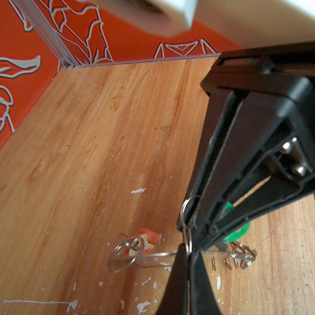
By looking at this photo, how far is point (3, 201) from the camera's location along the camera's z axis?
1.438 ft

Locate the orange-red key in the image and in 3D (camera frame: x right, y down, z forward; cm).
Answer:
(149, 240), at (-1.1, 12.4, 29.4)

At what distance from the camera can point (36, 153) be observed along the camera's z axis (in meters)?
0.487

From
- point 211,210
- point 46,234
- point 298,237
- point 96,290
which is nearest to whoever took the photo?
point 211,210

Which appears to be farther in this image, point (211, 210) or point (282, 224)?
point (282, 224)

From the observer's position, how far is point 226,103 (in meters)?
0.085

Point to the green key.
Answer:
(239, 231)

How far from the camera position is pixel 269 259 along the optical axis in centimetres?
22.6

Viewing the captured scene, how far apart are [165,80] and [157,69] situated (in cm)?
5.9

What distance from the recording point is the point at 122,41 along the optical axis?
0.620 metres

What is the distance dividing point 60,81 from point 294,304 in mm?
770

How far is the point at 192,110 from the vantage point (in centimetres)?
39.8

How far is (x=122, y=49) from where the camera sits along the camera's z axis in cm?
64.7

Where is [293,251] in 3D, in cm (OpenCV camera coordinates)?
(18.7, 12.2, 21.9)

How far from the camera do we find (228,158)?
7.7cm

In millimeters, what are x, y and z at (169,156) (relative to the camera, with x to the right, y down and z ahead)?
(27, -4, 359)

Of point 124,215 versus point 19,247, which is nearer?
point 124,215

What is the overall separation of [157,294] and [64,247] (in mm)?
183

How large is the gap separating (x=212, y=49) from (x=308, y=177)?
1.954 ft
